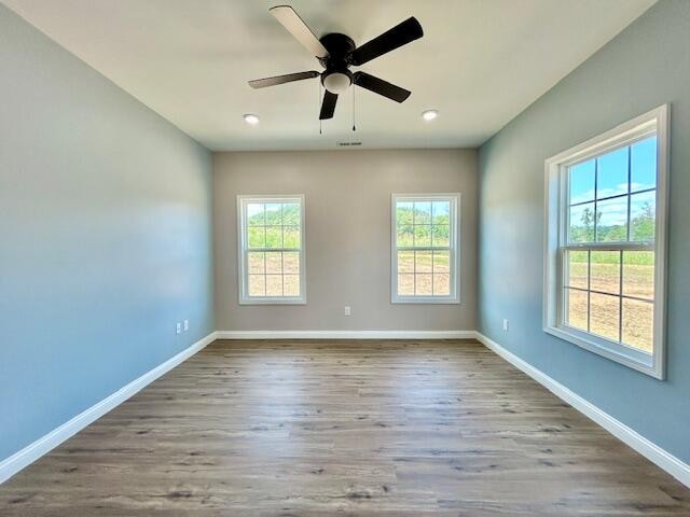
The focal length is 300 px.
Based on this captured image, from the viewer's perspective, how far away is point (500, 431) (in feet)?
6.91

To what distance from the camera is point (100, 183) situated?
2.34 metres

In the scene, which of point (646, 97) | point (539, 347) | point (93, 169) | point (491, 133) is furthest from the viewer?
point (491, 133)

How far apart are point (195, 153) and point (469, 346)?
432 cm

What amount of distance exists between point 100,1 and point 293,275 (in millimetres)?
3192

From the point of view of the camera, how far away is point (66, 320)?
2.05 meters

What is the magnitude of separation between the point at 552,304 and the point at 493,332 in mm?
1159

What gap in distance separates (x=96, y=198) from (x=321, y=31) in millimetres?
2063

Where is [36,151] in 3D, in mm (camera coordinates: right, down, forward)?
(-1926, -669, 1865)

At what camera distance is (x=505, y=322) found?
138 inches

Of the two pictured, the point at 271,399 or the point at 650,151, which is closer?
the point at 650,151

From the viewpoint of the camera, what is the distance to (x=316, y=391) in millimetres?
2705

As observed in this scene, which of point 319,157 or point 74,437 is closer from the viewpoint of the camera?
point 74,437

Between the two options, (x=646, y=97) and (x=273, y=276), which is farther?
(x=273, y=276)

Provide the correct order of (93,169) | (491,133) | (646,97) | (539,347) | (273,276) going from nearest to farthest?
(646,97), (93,169), (539,347), (491,133), (273,276)

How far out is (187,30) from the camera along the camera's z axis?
1.92m

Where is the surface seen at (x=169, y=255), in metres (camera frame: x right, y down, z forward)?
(-1.90, -0.03, 3.24)

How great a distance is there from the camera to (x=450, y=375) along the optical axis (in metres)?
3.03

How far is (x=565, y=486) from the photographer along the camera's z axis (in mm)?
1621

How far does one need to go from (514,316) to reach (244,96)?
355 centimetres

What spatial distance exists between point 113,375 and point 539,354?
3.79 meters

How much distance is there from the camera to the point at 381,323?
4250 mm

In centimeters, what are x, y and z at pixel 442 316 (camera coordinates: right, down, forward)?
(138, 82, 424)
